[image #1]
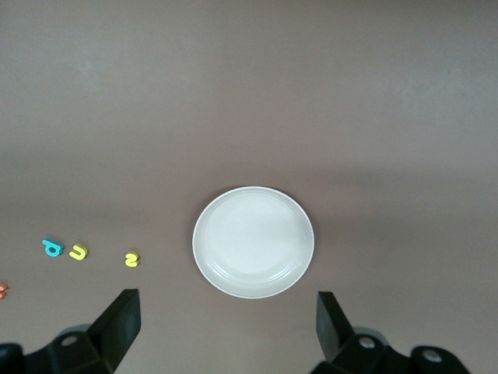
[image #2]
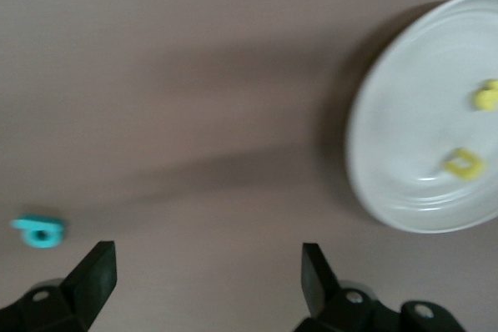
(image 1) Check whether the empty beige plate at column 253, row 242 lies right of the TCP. yes
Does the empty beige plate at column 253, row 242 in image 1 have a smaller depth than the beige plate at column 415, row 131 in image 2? no
